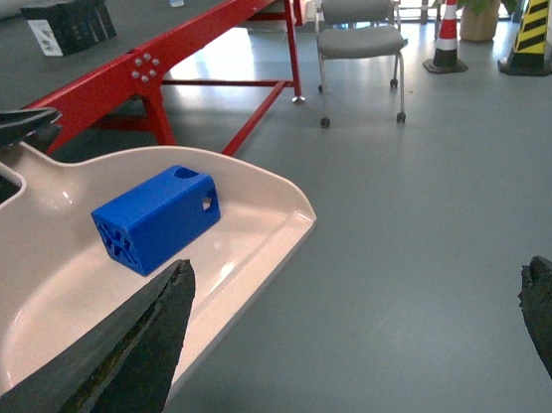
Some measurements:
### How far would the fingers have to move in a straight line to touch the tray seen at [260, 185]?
I'd put it at 9.6 inches.

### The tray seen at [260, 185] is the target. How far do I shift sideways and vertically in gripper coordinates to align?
The gripper should go 2.3 inches to the left and 4.0 inches down.

